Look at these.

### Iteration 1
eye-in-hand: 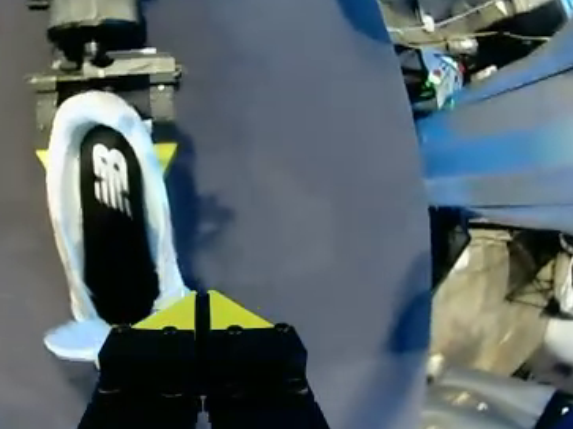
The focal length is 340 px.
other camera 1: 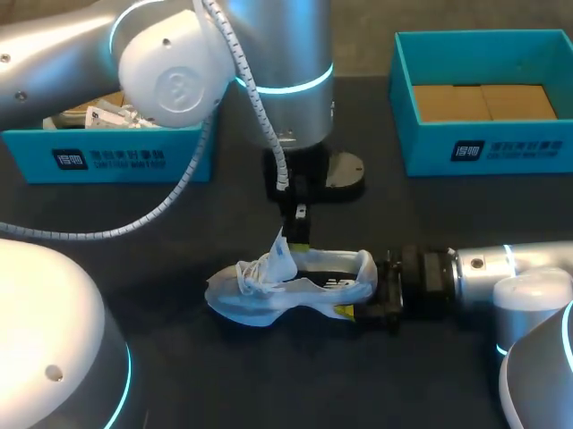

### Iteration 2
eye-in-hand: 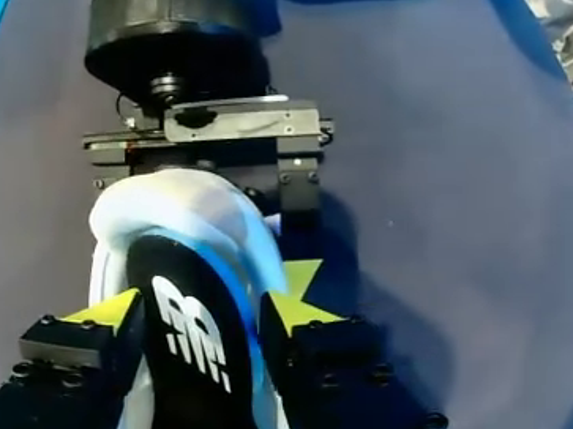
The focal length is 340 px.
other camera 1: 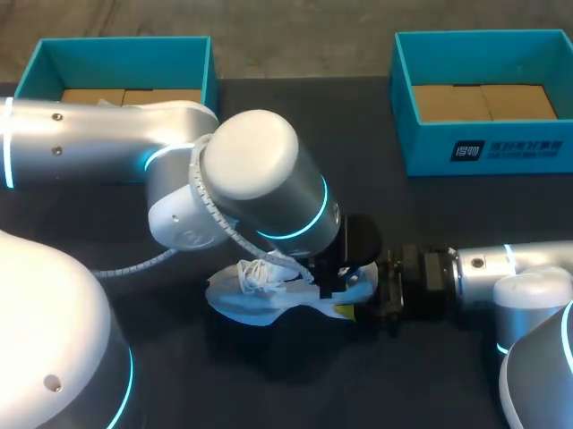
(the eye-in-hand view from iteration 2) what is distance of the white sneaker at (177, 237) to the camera approximately 106 mm
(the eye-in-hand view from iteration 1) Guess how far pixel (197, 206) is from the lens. approximately 313 mm
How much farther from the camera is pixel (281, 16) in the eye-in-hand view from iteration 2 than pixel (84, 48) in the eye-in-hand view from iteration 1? 45 mm
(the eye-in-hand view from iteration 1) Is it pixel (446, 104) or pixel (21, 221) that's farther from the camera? pixel (446, 104)
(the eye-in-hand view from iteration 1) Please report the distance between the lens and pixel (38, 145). approximately 213 mm
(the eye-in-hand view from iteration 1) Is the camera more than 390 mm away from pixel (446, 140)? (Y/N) Y
